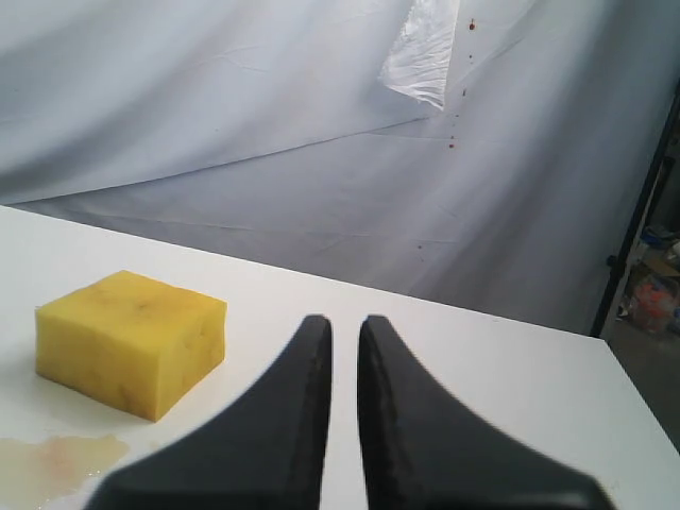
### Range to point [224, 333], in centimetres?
approximately 49.8 cm

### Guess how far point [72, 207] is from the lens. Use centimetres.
approximately 124.4 cm

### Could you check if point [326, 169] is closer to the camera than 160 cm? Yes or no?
yes

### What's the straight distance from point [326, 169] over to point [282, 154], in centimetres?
approximately 10.7 cm

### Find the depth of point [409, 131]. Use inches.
approximately 46.4 in

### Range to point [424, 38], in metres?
approximately 1.091 m

